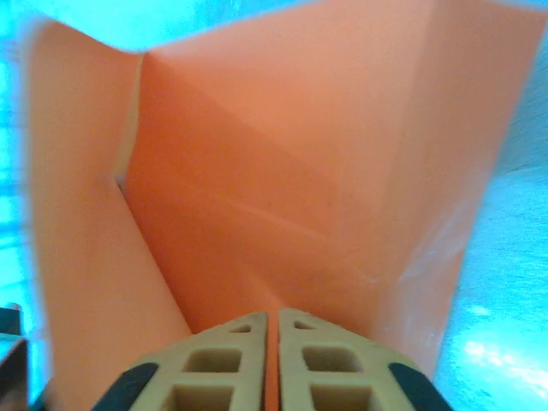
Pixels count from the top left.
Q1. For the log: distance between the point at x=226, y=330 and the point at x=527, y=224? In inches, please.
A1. 4.2

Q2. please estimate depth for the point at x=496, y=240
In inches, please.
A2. 4.8

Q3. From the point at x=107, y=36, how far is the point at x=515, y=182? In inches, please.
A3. 13.1

